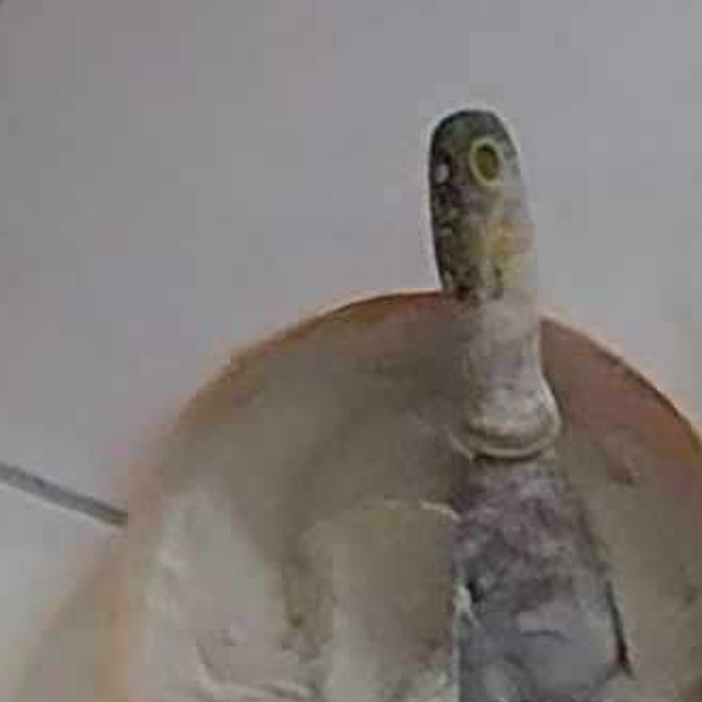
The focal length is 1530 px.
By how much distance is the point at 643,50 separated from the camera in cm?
62.0

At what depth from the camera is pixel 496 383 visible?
487mm

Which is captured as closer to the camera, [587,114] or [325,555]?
[325,555]

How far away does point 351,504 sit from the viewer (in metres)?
0.50

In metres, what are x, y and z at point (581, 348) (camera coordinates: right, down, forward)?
(0.077, -0.001, 0.516)

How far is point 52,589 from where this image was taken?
0.50 metres

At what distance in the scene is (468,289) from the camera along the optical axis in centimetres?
48.7

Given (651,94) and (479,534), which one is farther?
(651,94)

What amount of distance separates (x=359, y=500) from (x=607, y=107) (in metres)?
0.21

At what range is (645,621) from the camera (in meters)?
0.50

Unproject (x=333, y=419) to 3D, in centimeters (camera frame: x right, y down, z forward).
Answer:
(-0.6, 2.3, 50.4)

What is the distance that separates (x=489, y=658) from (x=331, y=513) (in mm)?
68

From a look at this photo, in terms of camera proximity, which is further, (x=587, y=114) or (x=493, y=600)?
(x=587, y=114)

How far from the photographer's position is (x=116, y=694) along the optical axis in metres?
0.49

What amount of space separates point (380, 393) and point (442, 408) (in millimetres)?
22

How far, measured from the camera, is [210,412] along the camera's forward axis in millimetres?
514

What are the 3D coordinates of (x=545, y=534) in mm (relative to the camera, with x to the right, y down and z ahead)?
(62, 59, 496)

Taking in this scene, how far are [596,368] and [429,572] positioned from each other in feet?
0.29

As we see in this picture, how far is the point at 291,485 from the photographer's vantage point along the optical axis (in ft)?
1.66

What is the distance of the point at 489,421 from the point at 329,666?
3.71 inches

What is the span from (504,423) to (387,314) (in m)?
0.05
